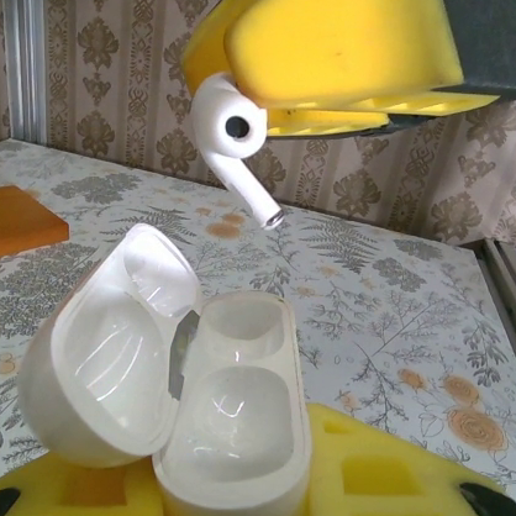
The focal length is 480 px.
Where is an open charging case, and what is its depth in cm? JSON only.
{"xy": [226, 416], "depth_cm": 6.7}
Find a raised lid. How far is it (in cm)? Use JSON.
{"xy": [109, 361], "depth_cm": 6.3}
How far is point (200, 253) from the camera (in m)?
0.51
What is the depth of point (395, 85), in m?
0.09
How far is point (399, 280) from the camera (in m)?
0.52
